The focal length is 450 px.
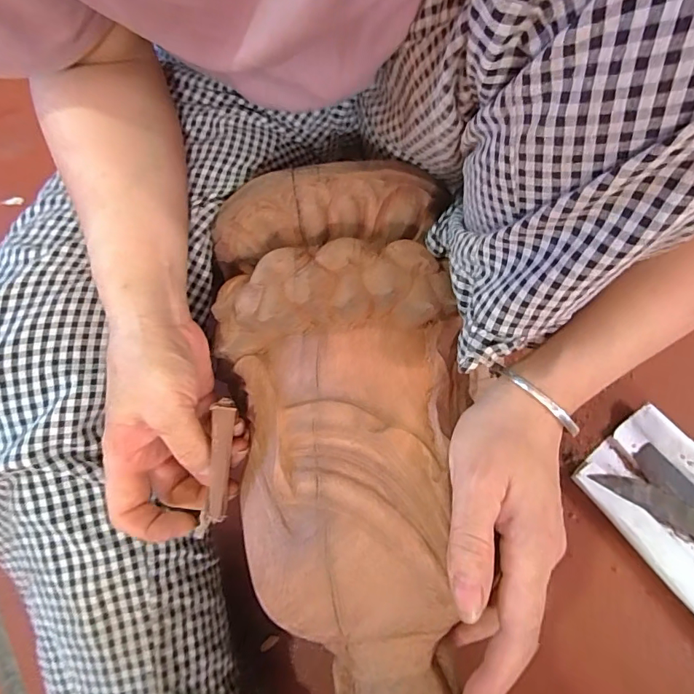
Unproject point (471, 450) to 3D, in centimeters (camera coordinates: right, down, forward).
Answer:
(6.4, 5.1, 23.3)

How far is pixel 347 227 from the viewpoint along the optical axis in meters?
0.32

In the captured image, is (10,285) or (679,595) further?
(679,595)

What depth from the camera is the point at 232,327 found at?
29.7cm

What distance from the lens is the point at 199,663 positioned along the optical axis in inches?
12.67

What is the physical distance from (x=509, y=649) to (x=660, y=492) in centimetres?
30.6

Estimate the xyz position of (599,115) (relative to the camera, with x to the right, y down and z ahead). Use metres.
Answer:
(0.082, -0.076, 0.139)

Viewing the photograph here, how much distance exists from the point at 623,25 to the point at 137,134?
282mm

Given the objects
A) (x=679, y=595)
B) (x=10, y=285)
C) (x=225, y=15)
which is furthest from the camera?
(x=679, y=595)

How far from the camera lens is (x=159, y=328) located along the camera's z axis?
0.27m

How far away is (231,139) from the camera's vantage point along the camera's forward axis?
351mm

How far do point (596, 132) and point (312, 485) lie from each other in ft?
0.68

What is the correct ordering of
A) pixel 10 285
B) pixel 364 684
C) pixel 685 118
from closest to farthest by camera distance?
pixel 685 118
pixel 364 684
pixel 10 285

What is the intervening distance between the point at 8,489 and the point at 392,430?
0.25 meters

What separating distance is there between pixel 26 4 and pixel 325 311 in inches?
8.68

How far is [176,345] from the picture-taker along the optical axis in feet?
0.88

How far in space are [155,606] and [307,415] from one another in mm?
168

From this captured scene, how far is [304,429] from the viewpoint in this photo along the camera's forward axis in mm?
264

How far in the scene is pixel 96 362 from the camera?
11.70 inches

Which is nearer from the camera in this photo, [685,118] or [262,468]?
[685,118]

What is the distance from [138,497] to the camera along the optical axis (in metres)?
0.27

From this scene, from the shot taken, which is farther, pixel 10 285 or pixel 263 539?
pixel 10 285

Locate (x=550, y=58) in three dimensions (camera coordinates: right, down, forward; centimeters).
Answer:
(6.5, -9.3, 13.5)
